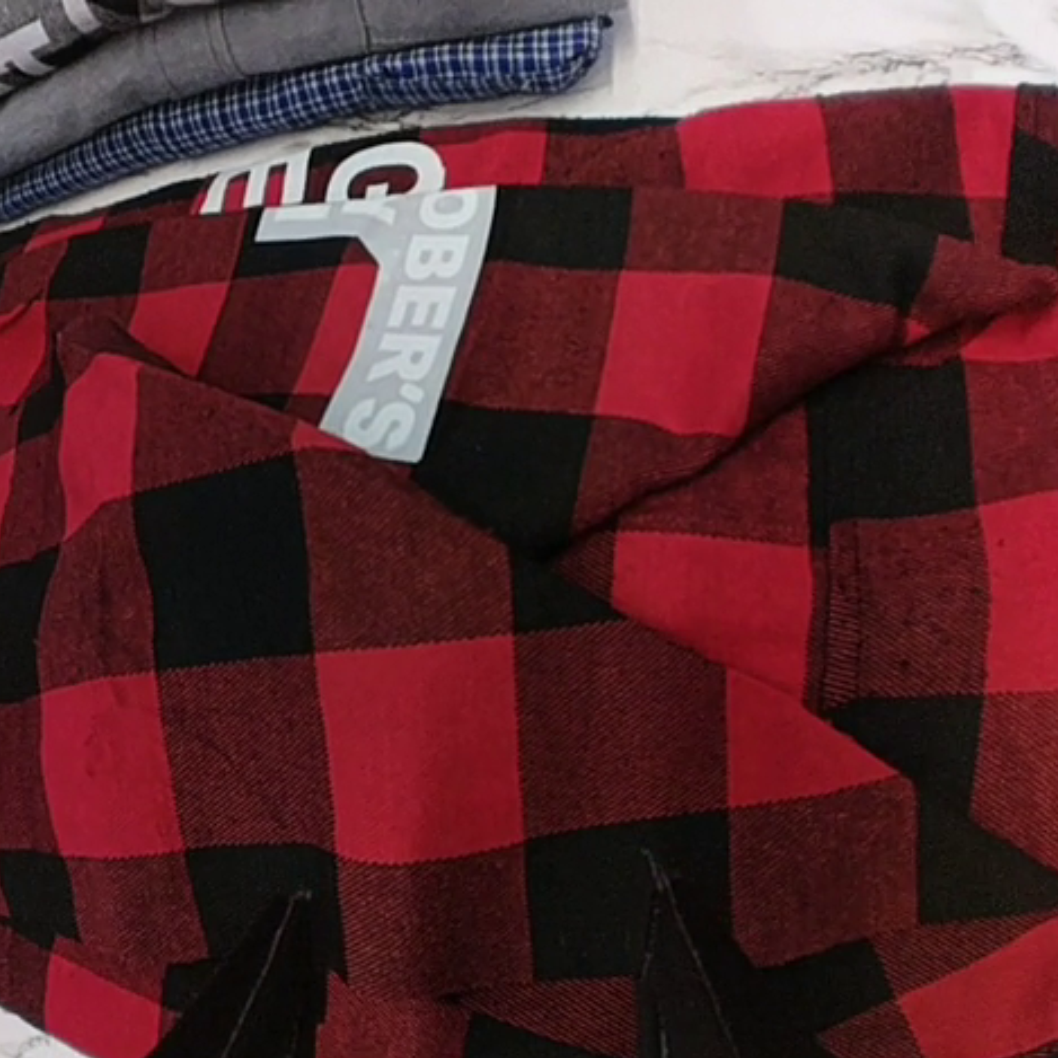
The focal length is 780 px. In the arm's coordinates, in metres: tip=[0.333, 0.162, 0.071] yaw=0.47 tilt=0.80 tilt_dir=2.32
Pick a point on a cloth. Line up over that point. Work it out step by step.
Cloth: at (781, 531)
Going straight down, the gripper lands at: (521, 886)
Offset right in the picture ~ 0.054 m
Offset up in the picture ~ 0.066 m
Picture right, in the arm's axes = (cos(yaw), sin(yaw)) = (cos(0.47), sin(0.47)) = (0.892, 0.453)
Picture up, in the arm's axes = (-sin(yaw), cos(yaw)) = (-0.453, 0.892)
Move = offset right * picture right + offset up * picture up = 0.054 * (0.892, 0.453) + 0.066 * (-0.453, 0.892) = (0.018, 0.083) m
Target = tip + move = (0.333, 0.162) + (0.018, 0.083) = (0.351, 0.245) m
Length of the move = sqrt(0.018**2 + 0.083**2) = 0.085 m
Lined up to begin with (within 0.02 m)? 0.085 >= 0.02, so no
